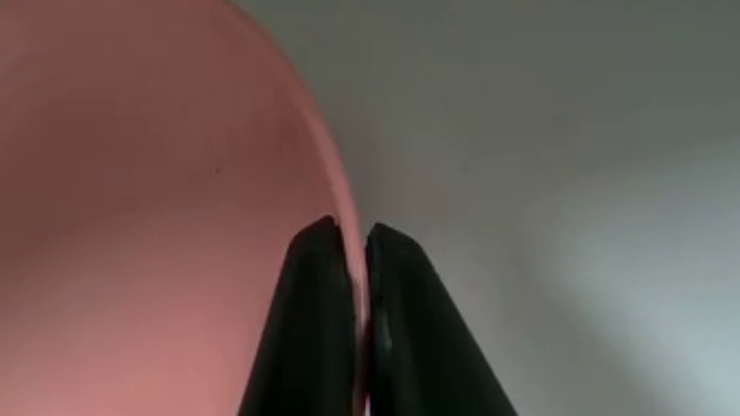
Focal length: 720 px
**Question:** Pixel (250, 202) vs pixel (55, 149), which is nearer the lens?
**Answer:** pixel (250, 202)

**Question:** What's the camera depth reading for pixel (631, 379)?
**Answer:** 15.3 cm

**Question:** how far away is pixel (90, 283) from the camera in this shot
**Answer:** 16.6 cm

**Question:** Let me check the distance from pixel (90, 283) to pixel (250, 202).
**Answer:** 5.0 cm

**Question:** is pixel (620, 187) closer than 40 cm to the camera
**Answer:** yes

